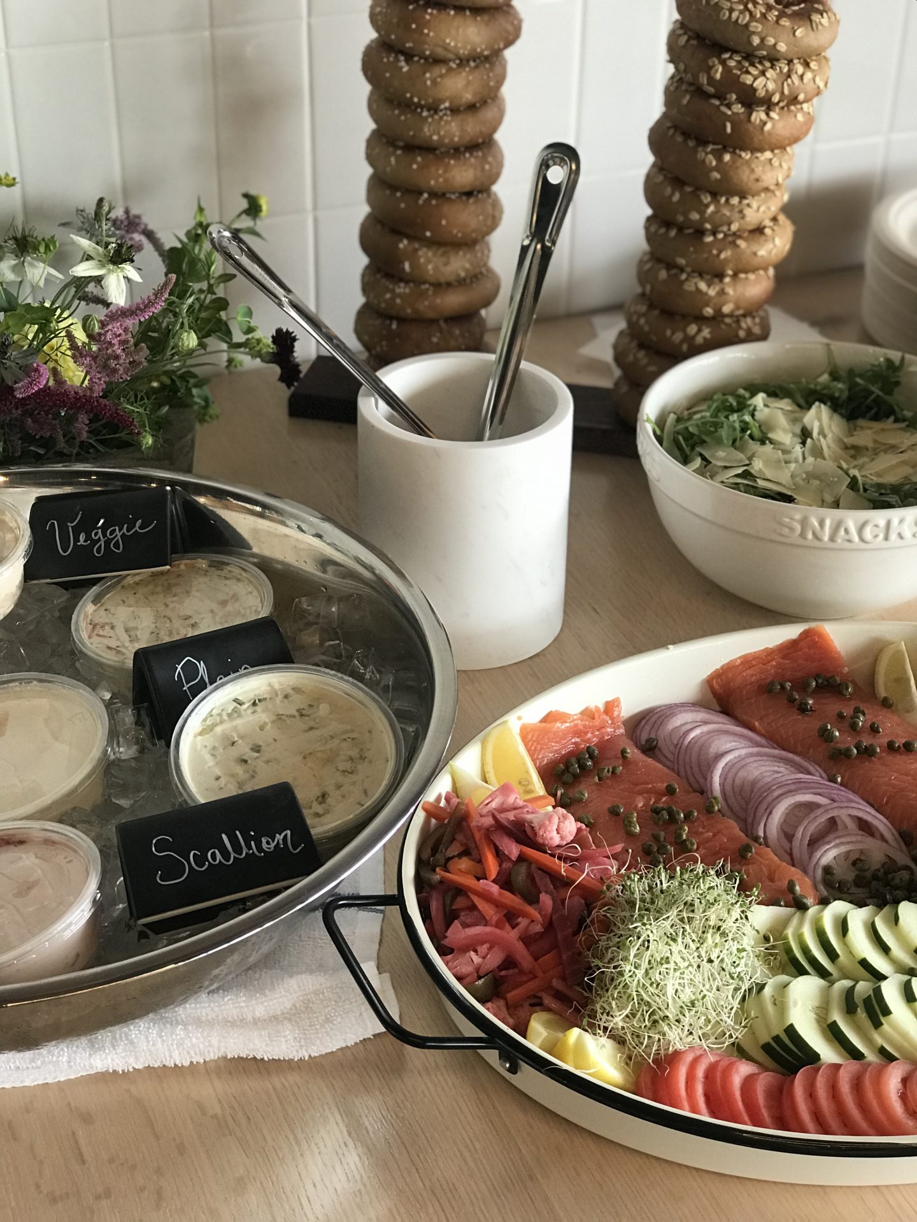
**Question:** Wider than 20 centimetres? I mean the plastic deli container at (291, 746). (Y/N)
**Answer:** N

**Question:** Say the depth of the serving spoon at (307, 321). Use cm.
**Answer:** 110.0

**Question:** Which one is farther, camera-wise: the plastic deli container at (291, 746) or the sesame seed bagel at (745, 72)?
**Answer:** sesame seed bagel

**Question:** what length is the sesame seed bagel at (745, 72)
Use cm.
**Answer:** 9.5

